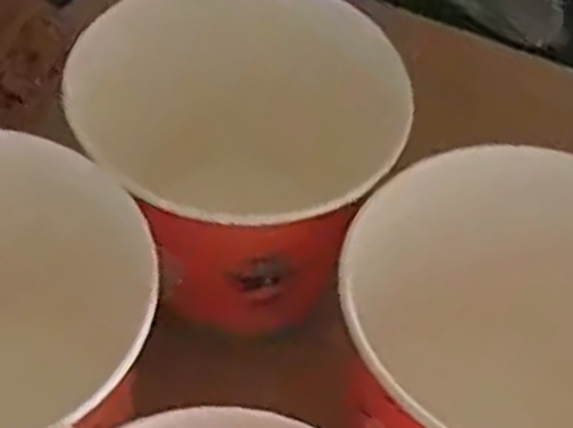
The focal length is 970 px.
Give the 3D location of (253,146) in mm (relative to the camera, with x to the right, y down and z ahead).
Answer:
(-17, -33, 473)

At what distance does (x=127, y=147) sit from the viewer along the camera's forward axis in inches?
17.73

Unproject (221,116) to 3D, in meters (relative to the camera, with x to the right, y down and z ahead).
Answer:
(-0.032, -0.046, 0.464)

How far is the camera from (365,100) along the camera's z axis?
48.3 centimetres

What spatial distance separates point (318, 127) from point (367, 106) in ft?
0.088

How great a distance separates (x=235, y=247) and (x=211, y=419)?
0.400 feet

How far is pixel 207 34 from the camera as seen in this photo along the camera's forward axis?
0.456 m

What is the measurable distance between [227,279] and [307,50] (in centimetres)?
11.6

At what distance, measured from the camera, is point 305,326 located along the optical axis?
1.558 ft

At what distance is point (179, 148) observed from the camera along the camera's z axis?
461 millimetres

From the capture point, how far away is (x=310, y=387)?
47.4 centimetres

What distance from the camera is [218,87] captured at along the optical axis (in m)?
0.460

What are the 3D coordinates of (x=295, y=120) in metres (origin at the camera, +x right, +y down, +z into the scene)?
(0.004, -0.045, 0.477)

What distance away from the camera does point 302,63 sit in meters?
0.470

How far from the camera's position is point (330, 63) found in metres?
0.474
